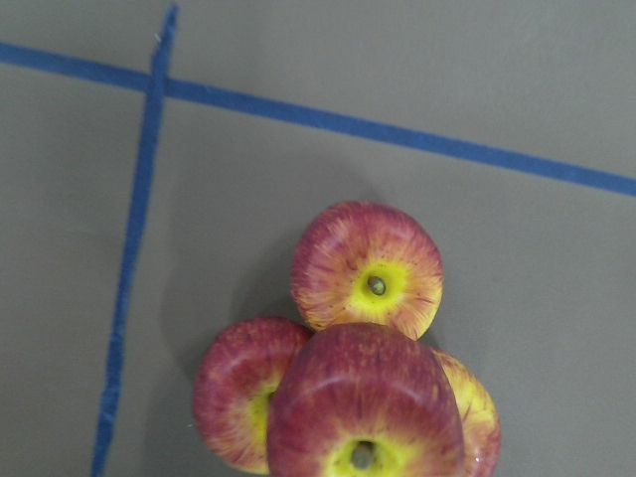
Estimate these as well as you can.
The spot at pixel column 225, row 159 lies at roughly 0.241 m from the camera.
The spot at pixel column 356, row 452 sits 0.156 m from the camera.
Relative to the camera, the spot at pixel column 520, row 102 sits at a depth of 0.253 m.
